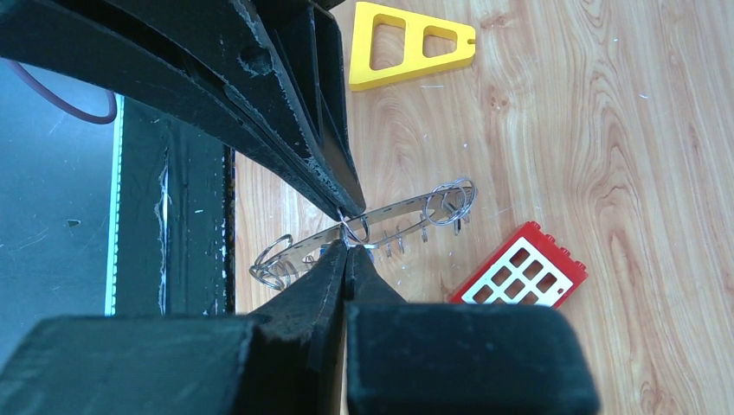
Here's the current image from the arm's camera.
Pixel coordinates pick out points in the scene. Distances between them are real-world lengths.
- How far is pixel (289, 149) located from pixel (519, 364)?
- Roughly 4.1 in.
- What's the camera depth reading for pixel (702, 77)?
- Roughly 13.7 in.
- Quick one: pixel (640, 107) nearer the lens than pixel (289, 149)? True or false?
- False.
